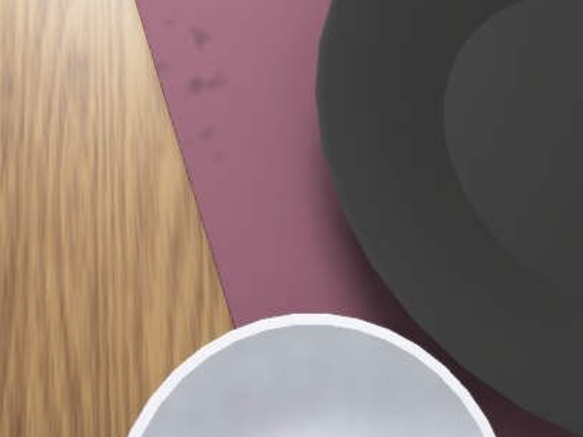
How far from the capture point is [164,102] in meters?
0.27

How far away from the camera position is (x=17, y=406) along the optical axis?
22.2 cm

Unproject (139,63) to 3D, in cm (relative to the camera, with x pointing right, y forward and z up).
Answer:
(-5.4, 27.1, 5.5)

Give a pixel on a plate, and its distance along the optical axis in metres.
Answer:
(567, 178), 0.268 metres

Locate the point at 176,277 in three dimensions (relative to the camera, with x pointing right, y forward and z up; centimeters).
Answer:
(-3.6, 24.3, -1.9)

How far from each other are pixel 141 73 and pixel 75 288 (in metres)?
0.08

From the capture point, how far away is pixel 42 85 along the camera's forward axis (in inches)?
10.33

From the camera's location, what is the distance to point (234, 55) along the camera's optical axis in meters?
0.27

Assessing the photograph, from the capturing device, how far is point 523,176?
266 mm

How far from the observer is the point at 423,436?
218mm

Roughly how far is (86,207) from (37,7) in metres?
0.08

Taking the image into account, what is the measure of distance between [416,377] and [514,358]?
34mm

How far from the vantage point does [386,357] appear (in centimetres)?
21.6

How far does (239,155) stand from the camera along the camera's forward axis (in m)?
0.26
